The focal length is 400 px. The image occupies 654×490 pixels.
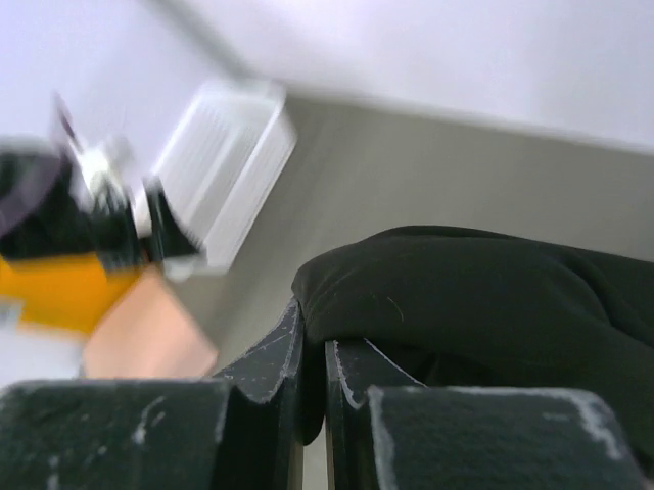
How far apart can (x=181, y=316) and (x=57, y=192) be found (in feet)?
1.275

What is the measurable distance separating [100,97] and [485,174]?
66.3cm

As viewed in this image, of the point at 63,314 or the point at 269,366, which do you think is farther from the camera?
the point at 63,314

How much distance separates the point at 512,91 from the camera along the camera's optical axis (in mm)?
491

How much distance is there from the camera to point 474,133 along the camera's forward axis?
1.807ft

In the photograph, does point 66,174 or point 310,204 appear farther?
point 310,204

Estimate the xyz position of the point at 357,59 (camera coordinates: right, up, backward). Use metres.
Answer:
(0.046, 0.290, -0.611)

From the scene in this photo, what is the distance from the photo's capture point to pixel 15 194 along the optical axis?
0.358m

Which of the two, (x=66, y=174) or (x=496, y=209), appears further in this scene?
(x=496, y=209)

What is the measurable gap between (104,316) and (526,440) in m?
0.973

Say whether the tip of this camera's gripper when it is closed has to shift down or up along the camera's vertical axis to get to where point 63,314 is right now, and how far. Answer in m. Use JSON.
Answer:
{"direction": "down", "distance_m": 0.115}

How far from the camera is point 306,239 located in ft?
2.111

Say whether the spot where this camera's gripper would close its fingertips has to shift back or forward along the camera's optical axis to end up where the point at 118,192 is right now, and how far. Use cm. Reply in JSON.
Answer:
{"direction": "forward", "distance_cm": 30.3}

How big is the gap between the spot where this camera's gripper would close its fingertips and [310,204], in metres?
0.524

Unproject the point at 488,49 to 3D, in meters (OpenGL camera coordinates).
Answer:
(0.182, 0.224, -0.446)

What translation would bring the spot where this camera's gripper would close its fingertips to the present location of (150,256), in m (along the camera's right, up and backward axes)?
(-0.202, 0.010, -0.318)

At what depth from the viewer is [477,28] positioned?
1.397 ft

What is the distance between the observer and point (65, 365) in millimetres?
864

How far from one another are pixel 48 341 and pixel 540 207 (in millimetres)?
928

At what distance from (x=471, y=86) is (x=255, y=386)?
1.803ft

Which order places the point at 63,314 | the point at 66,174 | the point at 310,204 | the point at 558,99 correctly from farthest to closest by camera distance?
1. the point at 63,314
2. the point at 310,204
3. the point at 558,99
4. the point at 66,174

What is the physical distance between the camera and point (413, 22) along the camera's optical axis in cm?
47.5

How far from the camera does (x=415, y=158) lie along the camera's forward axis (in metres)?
0.587

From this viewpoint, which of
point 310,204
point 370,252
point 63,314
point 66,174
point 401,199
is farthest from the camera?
point 63,314

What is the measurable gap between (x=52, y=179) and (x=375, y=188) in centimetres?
40.6

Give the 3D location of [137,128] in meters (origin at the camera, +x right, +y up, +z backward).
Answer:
(-0.368, 0.234, -0.772)

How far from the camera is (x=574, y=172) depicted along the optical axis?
1.525 ft
